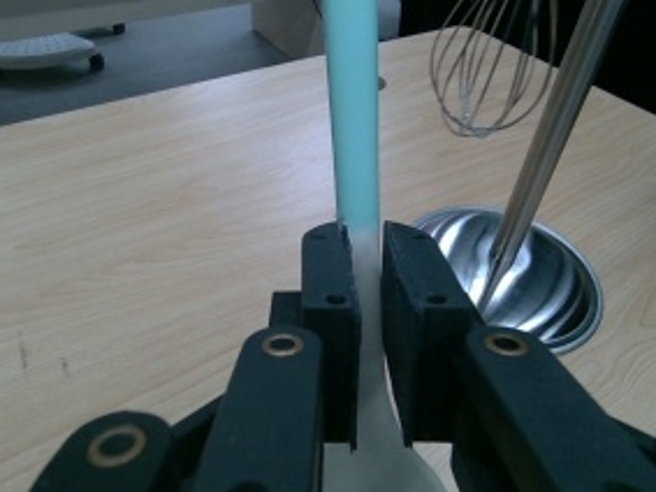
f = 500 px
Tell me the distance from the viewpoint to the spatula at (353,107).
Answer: 9.6 centimetres
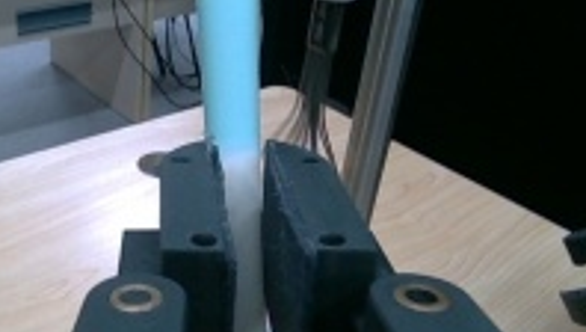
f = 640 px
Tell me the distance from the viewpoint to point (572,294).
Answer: 43.7 centimetres
